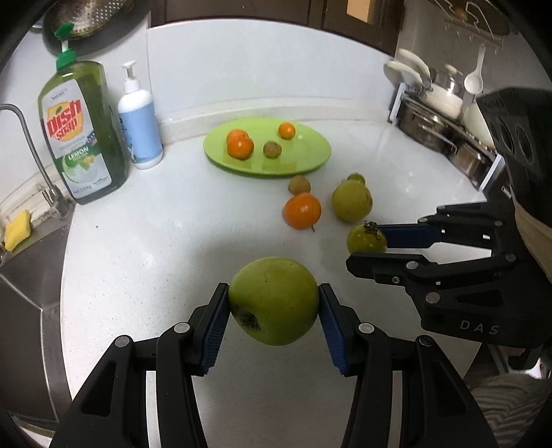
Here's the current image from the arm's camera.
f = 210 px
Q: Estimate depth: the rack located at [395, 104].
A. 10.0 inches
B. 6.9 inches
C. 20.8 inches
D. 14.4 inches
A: C.
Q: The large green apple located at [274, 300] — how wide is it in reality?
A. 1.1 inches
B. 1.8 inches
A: B.
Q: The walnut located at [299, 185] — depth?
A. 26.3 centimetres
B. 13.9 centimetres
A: A.
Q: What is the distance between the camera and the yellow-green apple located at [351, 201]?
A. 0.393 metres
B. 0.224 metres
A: B.
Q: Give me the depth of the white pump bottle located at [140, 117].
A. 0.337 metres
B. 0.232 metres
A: B.
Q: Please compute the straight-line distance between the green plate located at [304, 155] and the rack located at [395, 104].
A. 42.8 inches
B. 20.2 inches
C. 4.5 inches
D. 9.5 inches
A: B.
